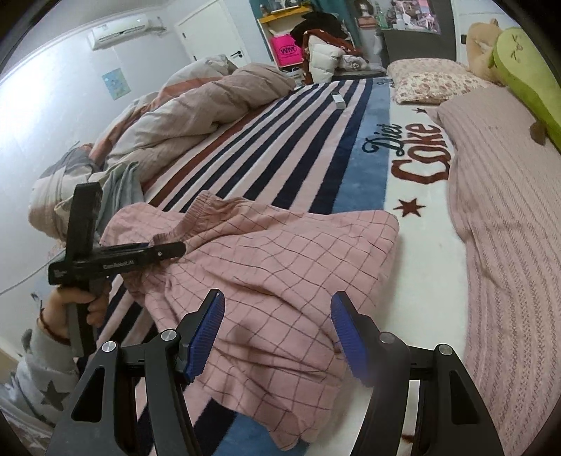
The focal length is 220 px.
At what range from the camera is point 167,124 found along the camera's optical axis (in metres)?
0.587

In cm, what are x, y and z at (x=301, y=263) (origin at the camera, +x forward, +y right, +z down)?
(16.8, 2.0, 1.9)

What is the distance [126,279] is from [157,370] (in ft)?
0.756

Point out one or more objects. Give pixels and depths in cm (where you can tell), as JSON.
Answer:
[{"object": "pants", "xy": [280, 252], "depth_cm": 18.4}, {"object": "pink pillow", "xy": [508, 210]}, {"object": "light blue garment", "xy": [119, 186], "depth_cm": 46.3}]

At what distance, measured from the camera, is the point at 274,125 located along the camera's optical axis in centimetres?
57.9

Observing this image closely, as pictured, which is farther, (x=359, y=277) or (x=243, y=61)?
(x=243, y=61)

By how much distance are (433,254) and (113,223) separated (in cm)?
54.0

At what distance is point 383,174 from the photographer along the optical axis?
0.278m

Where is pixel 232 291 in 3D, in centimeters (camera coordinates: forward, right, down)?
(17.7, -3.7, 4.5)

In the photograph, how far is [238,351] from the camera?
134mm

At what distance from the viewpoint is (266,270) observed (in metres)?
0.172

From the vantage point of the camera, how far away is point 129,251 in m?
0.182

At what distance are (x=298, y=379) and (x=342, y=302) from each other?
0.200ft

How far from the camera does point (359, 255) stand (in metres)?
0.162

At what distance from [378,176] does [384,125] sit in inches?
8.00

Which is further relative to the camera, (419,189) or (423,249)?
(419,189)

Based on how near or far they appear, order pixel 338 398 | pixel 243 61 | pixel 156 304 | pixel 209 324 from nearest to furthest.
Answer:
pixel 209 324 → pixel 338 398 → pixel 156 304 → pixel 243 61

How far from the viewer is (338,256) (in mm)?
166
